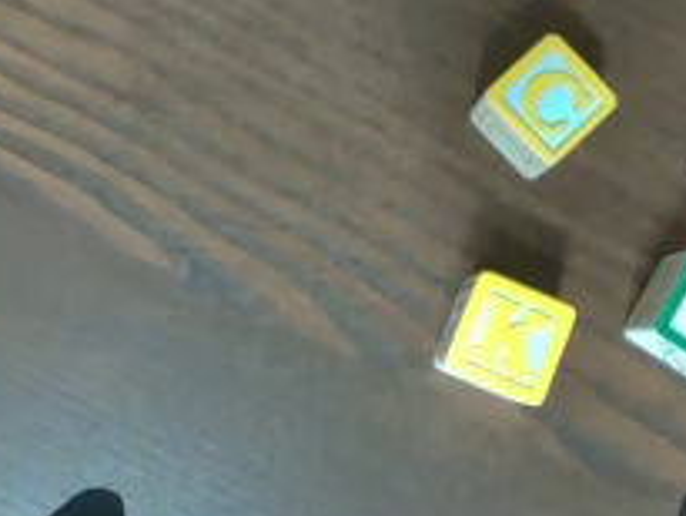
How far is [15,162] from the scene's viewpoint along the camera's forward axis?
338 mm

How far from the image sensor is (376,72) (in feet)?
1.135

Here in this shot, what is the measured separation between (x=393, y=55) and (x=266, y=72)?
0.041 meters

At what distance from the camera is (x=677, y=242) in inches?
13.59

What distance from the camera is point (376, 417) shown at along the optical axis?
1.102 feet

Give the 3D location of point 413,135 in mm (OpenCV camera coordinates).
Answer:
(23, -39, 344)

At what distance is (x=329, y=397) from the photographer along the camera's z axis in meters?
0.336

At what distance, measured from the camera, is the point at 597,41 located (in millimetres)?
350

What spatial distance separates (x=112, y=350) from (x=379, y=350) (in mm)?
81

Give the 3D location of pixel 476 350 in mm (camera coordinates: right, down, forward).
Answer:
(38, 26, 309)

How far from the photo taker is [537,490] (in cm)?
33.6

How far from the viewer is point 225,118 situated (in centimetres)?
34.2

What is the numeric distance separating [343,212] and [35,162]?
9.6 cm

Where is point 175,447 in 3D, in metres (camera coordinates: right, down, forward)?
(-0.049, 0.056, 0.332)

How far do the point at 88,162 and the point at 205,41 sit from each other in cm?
5.3

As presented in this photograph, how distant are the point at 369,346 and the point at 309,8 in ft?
0.359

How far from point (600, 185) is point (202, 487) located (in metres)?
0.154

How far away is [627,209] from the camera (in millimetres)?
346
